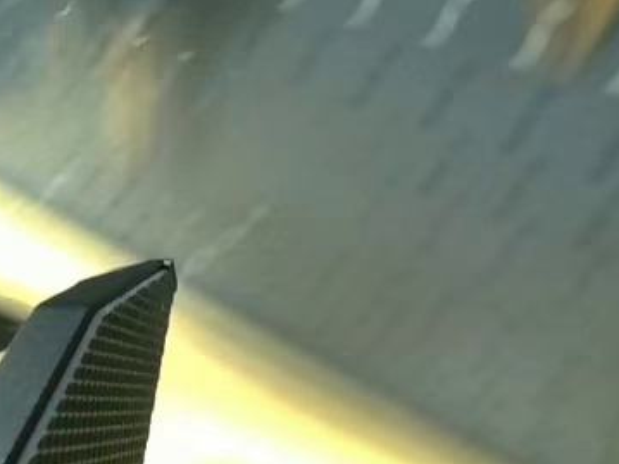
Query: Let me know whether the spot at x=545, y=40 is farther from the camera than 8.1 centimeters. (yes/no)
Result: Yes
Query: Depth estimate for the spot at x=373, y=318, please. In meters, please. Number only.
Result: 0.262
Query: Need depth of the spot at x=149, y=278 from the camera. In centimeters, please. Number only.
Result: 9.6
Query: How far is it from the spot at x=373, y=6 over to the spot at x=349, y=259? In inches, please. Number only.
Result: 4.0
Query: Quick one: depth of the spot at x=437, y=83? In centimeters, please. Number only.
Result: 18.1
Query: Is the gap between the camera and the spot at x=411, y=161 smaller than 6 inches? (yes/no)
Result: No
